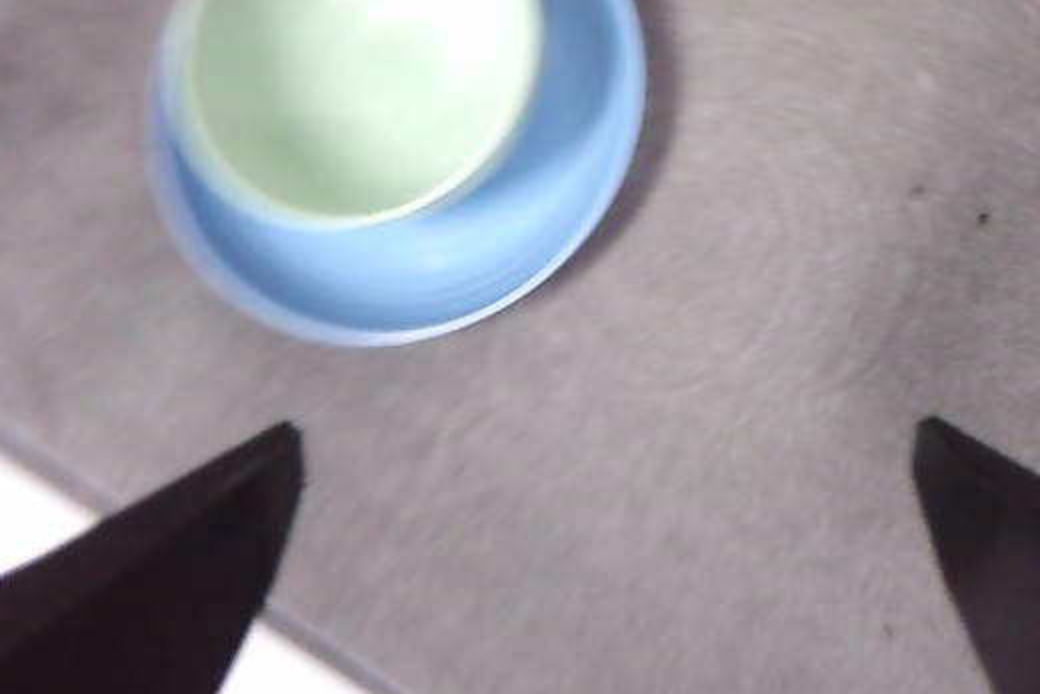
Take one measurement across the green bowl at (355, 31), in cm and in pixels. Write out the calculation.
Real span ≈ 13.7 cm
Edges: (176, 61), (539, 33)
Apparent span = √((539 - 176)² + (61 - 33)²) = 364 px
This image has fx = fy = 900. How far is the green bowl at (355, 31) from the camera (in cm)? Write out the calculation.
Distance = focal length × real span / apparent span = 900 × 13.7 / 364 = 33.9 cm
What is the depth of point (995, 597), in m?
0.101
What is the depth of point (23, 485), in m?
0.371
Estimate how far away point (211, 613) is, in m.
0.100
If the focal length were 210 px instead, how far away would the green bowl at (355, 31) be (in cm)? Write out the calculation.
Distance = focal length × real span / apparent span = 210 × 13.7 / 364 = 7.9 cm
